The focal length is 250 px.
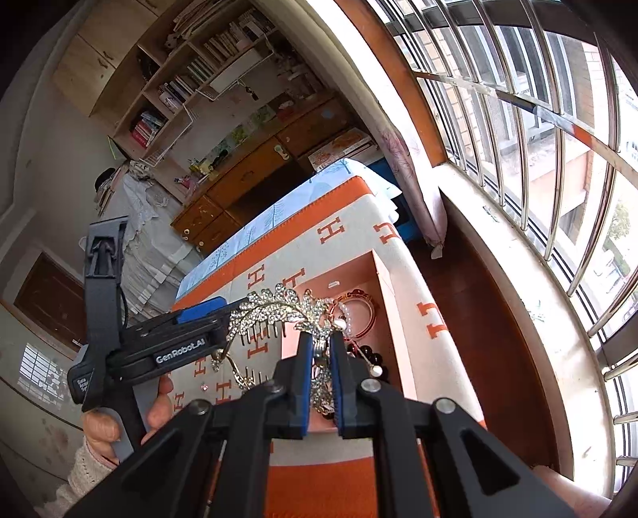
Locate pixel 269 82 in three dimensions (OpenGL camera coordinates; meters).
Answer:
(-0.317, 1.202, -1.153)

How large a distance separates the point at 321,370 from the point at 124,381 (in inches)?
4.86

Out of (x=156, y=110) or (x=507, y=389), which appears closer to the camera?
(x=507, y=389)

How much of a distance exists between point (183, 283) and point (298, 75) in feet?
3.639

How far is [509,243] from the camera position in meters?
0.531

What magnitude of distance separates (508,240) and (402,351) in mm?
594

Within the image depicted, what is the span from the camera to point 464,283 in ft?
2.703

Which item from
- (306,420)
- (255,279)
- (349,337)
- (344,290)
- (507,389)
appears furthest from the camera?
(507,389)

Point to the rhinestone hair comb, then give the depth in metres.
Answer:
(275,307), 0.139 metres

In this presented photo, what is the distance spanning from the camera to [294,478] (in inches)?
8.10

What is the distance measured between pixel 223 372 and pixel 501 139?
0.783 meters

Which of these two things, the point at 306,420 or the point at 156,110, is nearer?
the point at 306,420

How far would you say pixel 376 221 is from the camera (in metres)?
0.356

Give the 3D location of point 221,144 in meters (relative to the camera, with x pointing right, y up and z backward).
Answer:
(-0.690, 0.909, -1.434)

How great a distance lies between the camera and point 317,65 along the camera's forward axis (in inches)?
32.52

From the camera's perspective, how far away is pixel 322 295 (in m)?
0.315

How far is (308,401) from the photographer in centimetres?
7.4

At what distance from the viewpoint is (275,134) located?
38.59 inches
